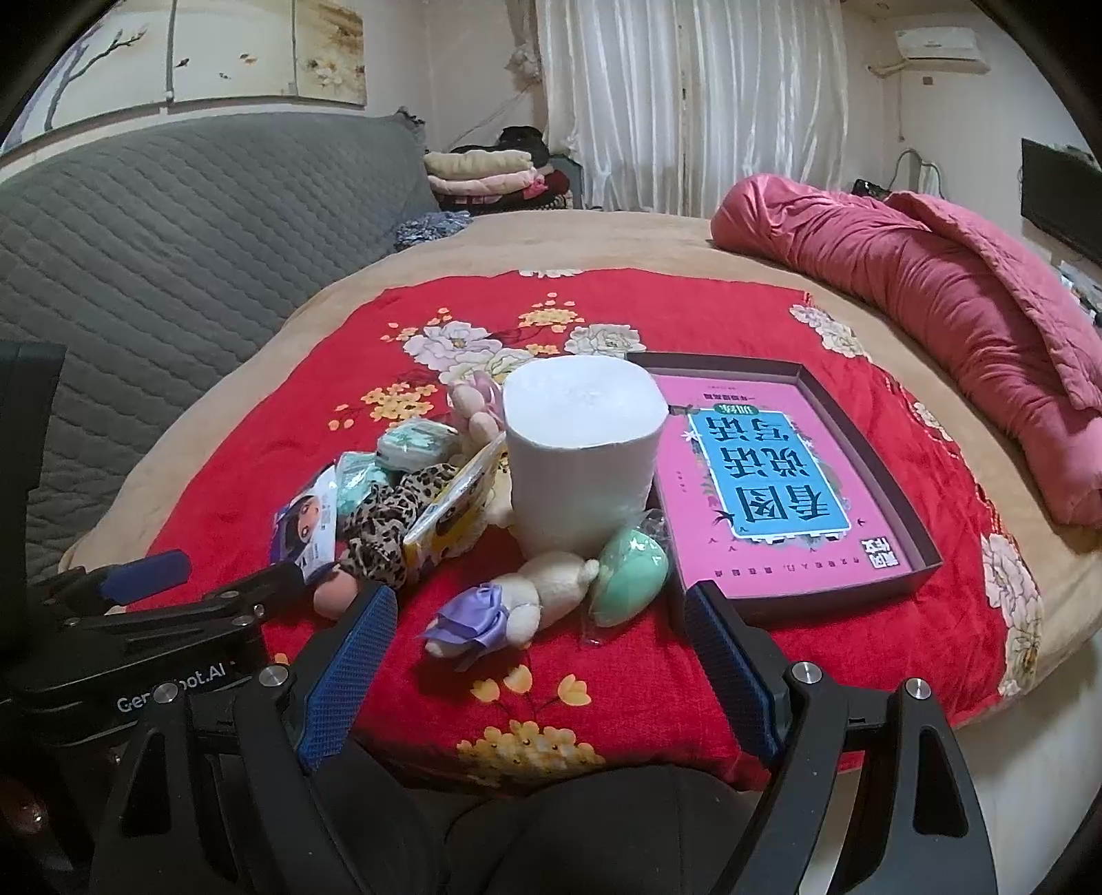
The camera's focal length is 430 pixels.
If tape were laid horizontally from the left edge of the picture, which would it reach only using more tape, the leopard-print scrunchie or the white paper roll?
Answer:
The white paper roll.
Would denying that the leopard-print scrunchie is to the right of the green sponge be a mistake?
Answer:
No.
